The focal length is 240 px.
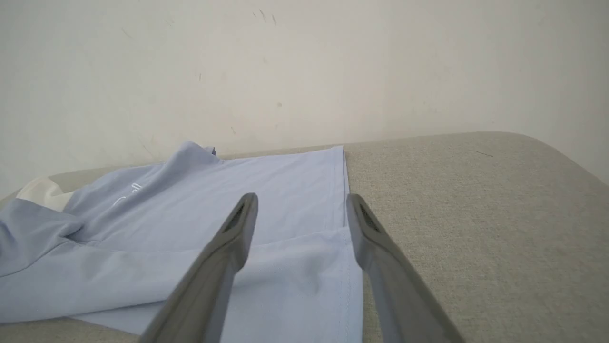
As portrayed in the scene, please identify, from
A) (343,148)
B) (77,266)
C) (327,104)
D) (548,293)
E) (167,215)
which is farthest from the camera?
(327,104)

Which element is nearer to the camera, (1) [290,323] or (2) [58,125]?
(1) [290,323]

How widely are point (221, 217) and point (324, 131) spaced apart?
1.144 ft

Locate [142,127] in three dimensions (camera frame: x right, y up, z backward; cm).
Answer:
(-42.8, 11.5, -61.3)

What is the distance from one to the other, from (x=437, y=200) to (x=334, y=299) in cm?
16.3

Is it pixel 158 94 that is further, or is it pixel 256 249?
pixel 158 94

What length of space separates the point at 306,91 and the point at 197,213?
333mm

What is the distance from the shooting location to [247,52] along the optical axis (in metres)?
0.462

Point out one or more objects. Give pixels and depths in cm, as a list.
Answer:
- garment (266, 176): 34.8 cm

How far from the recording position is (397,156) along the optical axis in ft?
1.160

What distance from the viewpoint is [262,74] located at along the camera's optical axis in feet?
1.594

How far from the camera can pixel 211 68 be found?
1.612ft

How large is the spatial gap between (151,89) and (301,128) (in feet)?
1.188

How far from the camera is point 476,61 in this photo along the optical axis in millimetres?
429

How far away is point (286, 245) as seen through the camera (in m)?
0.233

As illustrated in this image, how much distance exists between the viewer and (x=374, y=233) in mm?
84

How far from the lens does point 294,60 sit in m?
0.462

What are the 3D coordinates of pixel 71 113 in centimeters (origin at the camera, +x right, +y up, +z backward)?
(-62.9, 15.5, -60.8)
